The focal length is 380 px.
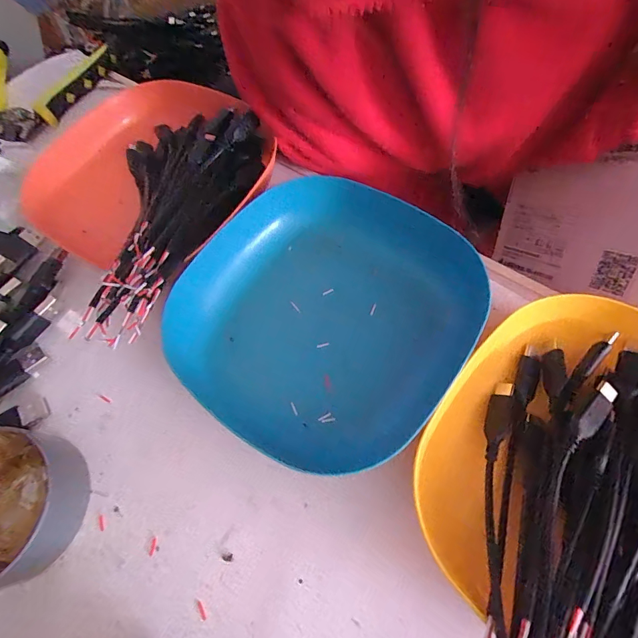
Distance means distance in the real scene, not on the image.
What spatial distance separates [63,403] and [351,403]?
15.3cm

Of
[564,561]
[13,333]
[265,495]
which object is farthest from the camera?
[13,333]

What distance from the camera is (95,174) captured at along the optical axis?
0.848 ft

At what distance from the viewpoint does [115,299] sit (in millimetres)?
179

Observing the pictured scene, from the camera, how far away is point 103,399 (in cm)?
20.3

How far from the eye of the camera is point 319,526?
0.17m

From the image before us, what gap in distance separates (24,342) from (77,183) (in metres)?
0.11

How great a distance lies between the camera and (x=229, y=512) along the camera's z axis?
0.17 metres

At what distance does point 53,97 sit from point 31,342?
8.30 inches

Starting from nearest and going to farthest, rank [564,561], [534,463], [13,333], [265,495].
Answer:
[564,561]
[534,463]
[265,495]
[13,333]

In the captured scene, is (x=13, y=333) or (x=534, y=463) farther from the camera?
(x=13, y=333)

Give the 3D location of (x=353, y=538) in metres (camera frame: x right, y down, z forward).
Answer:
(0.015, 0.095, 0.164)

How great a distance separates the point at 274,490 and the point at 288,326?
0.08 meters

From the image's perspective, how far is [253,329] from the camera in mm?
207

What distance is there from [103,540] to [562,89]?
0.986 feet

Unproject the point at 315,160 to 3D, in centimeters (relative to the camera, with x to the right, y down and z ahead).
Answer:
(-0.2, -10.0, 24.0)

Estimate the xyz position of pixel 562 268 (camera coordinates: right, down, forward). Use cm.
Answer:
(14.3, -3.0, 22.2)

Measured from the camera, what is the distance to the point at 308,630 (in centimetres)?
15.4

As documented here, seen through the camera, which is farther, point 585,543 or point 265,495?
point 265,495

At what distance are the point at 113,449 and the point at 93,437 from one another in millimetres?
13

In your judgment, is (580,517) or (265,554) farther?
(265,554)

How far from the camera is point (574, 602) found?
4.69 inches

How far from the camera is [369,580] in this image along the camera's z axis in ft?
0.52
